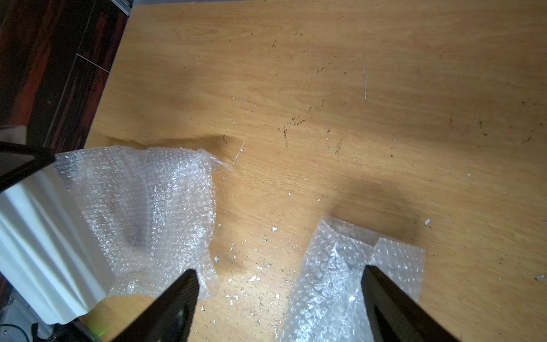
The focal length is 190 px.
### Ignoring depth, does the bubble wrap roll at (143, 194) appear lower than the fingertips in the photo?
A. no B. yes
A

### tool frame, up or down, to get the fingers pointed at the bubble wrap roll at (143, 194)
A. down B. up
A

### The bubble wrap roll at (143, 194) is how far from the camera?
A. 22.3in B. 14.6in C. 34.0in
B

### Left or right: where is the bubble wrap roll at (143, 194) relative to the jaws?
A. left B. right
A

